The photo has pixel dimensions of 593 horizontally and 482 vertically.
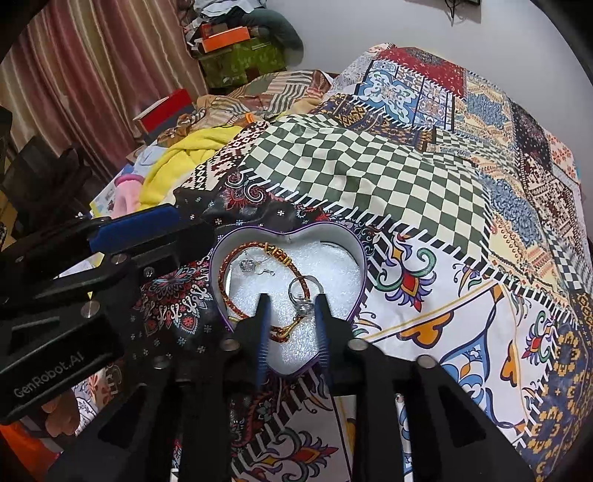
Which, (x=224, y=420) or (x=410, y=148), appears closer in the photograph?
(x=224, y=420)

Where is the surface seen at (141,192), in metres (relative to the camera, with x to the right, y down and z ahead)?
(-0.295, -0.104, 0.383)

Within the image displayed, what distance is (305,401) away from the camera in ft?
0.405

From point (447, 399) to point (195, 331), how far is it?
0.532ft

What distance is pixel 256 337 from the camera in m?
0.085

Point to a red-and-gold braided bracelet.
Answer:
[230,260]

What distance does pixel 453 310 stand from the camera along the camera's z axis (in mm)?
119

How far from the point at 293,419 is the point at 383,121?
0.449 m

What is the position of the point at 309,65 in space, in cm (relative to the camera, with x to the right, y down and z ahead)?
(14.4, -126.4, 124.2)

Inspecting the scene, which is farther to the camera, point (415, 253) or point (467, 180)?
point (467, 180)

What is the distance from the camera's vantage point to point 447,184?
0.165 m

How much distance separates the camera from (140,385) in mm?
51

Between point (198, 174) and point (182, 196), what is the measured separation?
0.039 meters

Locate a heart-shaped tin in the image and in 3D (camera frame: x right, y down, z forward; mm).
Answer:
(361, 260), at (45, 9, 137)

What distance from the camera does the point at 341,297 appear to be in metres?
0.131

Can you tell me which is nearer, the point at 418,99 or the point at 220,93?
the point at 418,99

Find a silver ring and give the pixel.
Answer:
(302,293)

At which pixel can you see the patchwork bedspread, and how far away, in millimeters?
[371,159], 198 millimeters

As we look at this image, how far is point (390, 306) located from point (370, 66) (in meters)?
0.531

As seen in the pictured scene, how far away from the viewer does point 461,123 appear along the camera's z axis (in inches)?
12.59

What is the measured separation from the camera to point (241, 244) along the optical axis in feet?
0.503
